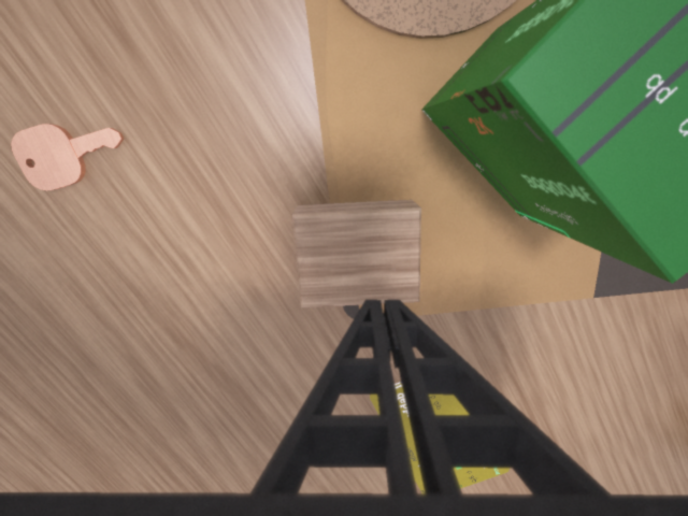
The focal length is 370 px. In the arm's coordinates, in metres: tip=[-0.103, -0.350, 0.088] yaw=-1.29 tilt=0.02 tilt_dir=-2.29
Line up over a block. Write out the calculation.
Block: pixel (358, 252)
Where the gripper would land: (371, 259)
Error right in the image ~ -0.005 m
Error up in the image ~ 0.003 m
Image right, in the arm's axes = (cos(yaw), sin(yaw)) = (cos(-1.29), sin(-1.29)) = (0.277, -0.961)
Image up, in the arm's axes = (-sin(yaw), cos(yaw)) = (0.961, 0.277)
Move = error right * image right + error up * image up = -0.005 * (0.277, -0.961) + 0.003 * (0.961, 0.277) = (0.001, 0.006) m
Target = tip + move = (-0.103, -0.350) + (0.001, 0.006) = (-0.102, -0.344) m
Distance to move = sqrt(0.001**2 + 0.006**2) = 0.006 m
Lined up before moving (within 0.02 m)? 0.006 < 0.02, so yes
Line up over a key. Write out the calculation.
Key: pixel (57, 154)
Where the gripper would land: (371, 259)
Error right in the image ~ -0.133 m
Error up in the image ~ 0.043 m
Image right, in the arm's axes = (cos(yaw), sin(yaw)) = (cos(-1.29), sin(-1.29)) = (0.277, -0.961)
Image up, in the arm's axes = (-sin(yaw), cos(yaw)) = (0.961, 0.277)
Move = error right * image right + error up * image up = -0.133 * (0.277, -0.961) + 0.043 * (0.961, 0.277) = (0.004, 0.140) m
Target = tip + move = (-0.103, -0.350) + (0.004, 0.140) = (-0.099, -0.210) m
Distance to move = sqrt(0.004**2 + 0.140**2) = 0.140 m
Lined up before moving (within 0.02 m)? 0.140 >= 0.02, so no
